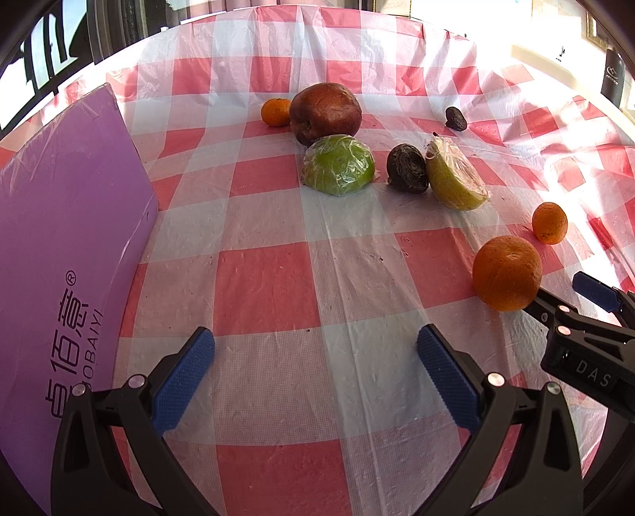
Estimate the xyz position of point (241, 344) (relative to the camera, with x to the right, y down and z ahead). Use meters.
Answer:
(-0.038, 0.041, 0.113)

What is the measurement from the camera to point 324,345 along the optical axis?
113mm

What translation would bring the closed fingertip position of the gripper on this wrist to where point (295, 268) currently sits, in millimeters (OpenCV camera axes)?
(-12, -31, 10)

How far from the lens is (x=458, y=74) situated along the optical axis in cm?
26.9

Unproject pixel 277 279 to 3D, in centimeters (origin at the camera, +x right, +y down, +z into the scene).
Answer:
(-2.2, 1.0, 13.6)

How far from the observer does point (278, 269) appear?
0.459 feet

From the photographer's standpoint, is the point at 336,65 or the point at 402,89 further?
the point at 402,89

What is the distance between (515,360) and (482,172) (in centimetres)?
20.5

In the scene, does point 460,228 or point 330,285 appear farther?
point 460,228

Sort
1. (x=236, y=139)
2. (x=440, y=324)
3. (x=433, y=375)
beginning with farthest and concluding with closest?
(x=236, y=139) → (x=440, y=324) → (x=433, y=375)

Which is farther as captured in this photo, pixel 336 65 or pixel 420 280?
pixel 336 65

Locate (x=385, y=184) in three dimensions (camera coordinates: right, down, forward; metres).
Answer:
(0.057, -0.064, 0.189)

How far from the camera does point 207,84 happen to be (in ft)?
0.799

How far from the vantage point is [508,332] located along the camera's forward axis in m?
0.110

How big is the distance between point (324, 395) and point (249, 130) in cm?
28.5

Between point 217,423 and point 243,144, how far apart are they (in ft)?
0.830

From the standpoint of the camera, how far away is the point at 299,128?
0.196 m

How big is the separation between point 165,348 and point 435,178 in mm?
203

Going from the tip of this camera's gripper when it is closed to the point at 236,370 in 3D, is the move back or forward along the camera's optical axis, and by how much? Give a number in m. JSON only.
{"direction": "back", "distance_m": 0.025}

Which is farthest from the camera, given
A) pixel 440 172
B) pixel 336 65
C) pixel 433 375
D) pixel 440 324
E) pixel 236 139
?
pixel 336 65

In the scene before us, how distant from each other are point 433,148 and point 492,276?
0.100 meters

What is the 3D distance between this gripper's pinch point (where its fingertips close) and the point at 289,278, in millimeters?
30

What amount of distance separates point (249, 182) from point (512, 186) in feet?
0.927

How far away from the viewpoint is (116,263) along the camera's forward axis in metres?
0.112

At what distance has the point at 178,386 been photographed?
71 millimetres

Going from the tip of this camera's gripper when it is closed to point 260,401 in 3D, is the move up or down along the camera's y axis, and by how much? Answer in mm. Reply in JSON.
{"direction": "down", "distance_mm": 29}

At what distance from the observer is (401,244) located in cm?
15.1
